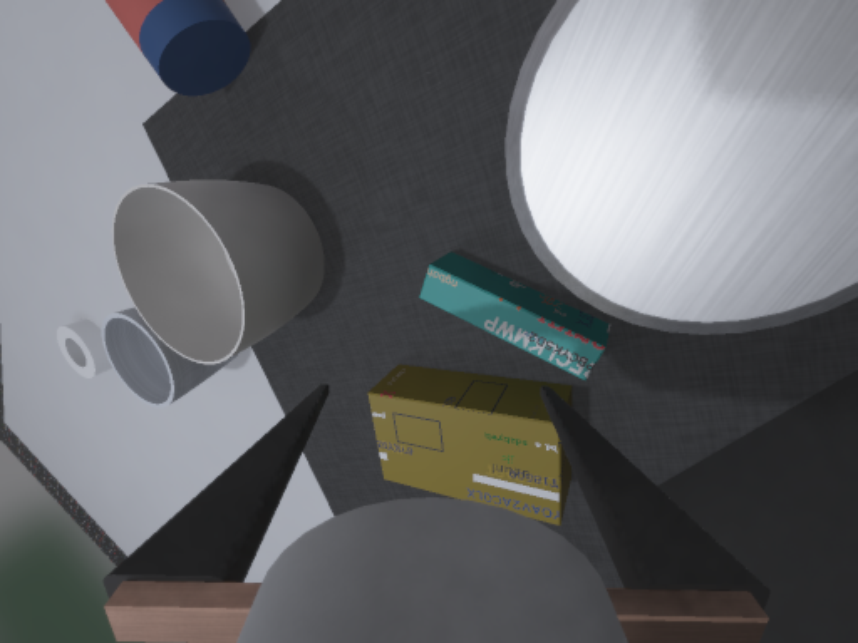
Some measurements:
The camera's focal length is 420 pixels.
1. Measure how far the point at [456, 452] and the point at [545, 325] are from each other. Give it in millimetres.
~86 millimeters
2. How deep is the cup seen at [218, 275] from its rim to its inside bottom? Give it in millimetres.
~64 millimeters
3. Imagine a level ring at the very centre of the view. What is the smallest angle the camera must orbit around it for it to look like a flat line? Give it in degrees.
~56 deg
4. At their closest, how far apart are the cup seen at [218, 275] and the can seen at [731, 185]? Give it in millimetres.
~147 millimeters
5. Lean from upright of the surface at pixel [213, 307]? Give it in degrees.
~6 deg
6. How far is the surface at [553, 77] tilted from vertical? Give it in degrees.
~90 deg
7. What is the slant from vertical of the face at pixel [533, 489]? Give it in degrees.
~90 deg
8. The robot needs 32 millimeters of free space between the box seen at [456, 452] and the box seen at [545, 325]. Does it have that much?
No
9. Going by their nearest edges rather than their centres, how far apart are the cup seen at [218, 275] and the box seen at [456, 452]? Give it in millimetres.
~64 millimeters
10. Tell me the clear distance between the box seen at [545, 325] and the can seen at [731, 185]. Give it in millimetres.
~48 millimeters
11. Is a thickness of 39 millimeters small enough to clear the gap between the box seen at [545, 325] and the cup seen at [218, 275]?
Yes
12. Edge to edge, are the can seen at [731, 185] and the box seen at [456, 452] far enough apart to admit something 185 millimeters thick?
No
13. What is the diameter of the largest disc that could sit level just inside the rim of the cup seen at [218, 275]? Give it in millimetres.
~93 millimeters
